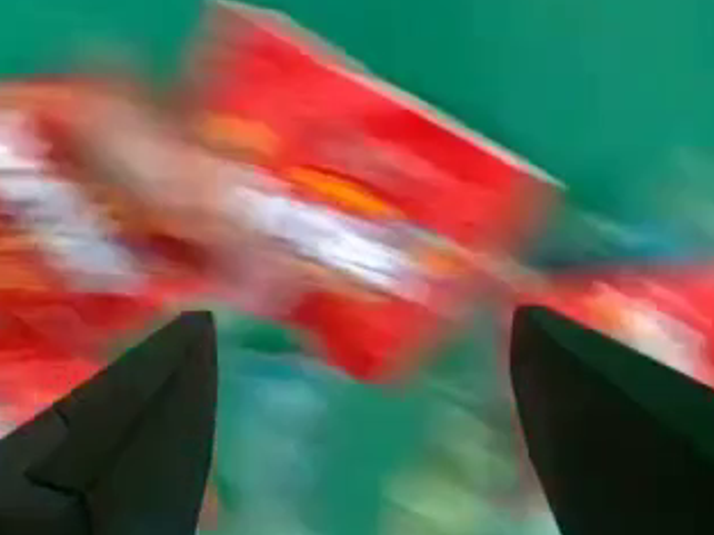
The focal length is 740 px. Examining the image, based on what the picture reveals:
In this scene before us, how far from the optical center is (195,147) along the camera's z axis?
17.7cm

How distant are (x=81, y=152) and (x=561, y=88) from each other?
11.6 cm

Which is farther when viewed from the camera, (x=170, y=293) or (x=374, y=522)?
(x=374, y=522)

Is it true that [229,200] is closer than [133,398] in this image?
No

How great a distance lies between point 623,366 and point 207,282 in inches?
4.86

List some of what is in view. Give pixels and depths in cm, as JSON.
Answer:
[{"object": "red packets", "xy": [337, 195], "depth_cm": 18.0}]

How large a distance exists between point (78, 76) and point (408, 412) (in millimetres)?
121

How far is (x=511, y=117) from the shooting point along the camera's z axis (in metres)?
0.18

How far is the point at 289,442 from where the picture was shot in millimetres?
206

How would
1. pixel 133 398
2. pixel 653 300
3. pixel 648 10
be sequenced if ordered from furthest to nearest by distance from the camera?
pixel 653 300, pixel 648 10, pixel 133 398

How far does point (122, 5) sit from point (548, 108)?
10.2 centimetres

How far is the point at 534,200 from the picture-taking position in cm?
18.2

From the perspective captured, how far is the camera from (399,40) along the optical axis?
170 mm

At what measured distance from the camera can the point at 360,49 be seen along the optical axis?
0.17 meters

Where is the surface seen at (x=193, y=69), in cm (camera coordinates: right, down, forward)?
(-3.9, -4.7, 17.1)

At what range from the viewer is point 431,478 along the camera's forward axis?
210 millimetres

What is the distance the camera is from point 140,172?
0.586 ft

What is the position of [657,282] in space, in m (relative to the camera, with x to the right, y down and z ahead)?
(0.074, 0.003, 0.191)
